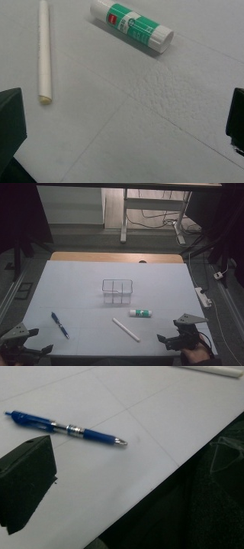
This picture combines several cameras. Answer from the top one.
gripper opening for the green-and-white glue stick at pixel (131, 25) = 23 millimetres.
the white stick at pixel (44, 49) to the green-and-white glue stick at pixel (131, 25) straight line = 98 millimetres.
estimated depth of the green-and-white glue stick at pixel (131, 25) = 210 millimetres.
